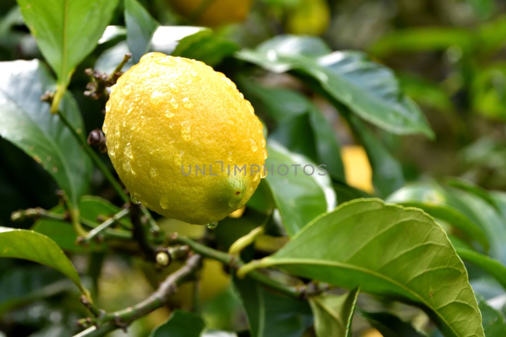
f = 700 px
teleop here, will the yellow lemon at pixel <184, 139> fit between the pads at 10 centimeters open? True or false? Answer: true
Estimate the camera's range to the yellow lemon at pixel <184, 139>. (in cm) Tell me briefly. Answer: The distance between the lens and the yellow lemon at pixel <184, 139> is 28.6 centimeters.
